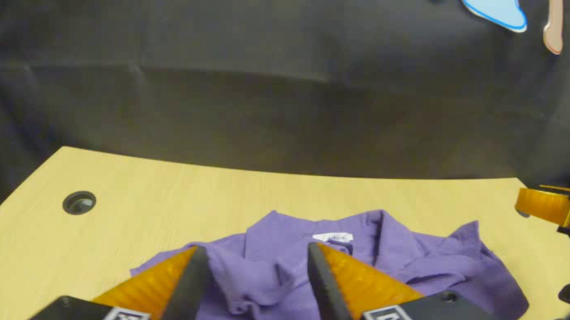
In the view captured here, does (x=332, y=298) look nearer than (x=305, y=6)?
Yes

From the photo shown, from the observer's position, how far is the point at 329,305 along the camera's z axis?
0.095 metres

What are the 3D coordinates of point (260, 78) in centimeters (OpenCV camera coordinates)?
(-3.9, -14.8, 40.1)

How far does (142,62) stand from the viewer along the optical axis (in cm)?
38.6

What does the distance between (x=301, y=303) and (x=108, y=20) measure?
584 mm

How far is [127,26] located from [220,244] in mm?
441

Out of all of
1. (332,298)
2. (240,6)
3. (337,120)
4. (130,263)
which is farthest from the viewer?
(337,120)

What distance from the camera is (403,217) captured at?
408 mm

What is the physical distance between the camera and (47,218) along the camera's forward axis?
0.259 m

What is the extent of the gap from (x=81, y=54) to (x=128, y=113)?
186mm

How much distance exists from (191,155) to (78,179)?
22.6cm

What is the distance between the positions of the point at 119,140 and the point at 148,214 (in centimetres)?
24.6

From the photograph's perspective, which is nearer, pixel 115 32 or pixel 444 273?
pixel 444 273

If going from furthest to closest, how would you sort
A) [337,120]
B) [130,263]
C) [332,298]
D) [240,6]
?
1. [337,120]
2. [240,6]
3. [130,263]
4. [332,298]

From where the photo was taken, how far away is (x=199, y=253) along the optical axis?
0.143 metres

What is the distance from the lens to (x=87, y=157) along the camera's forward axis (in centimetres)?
40.7

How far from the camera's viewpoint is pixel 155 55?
0.380m

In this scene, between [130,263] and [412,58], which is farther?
[412,58]

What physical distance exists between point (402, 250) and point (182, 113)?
43.4 centimetres

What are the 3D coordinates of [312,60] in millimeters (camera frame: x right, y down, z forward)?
(47, -179, 392)

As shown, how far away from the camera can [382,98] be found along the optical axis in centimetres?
41.2

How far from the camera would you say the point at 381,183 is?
1.608 ft

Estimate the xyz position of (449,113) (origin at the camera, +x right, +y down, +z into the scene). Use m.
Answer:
(0.308, -0.088, 0.411)
